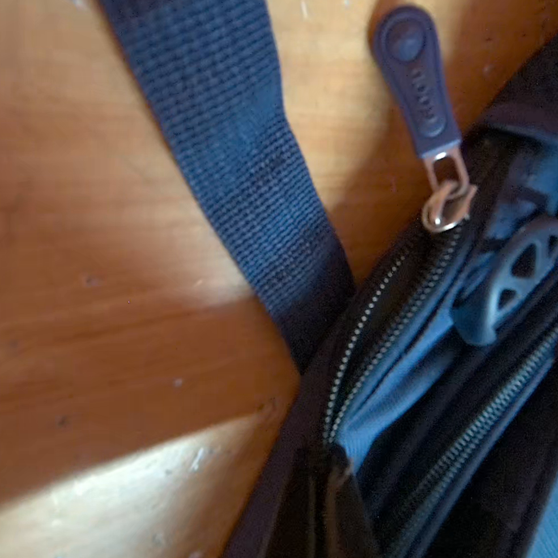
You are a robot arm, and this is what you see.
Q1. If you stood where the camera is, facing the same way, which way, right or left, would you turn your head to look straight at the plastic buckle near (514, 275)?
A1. right

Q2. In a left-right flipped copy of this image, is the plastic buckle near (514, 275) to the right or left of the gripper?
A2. left

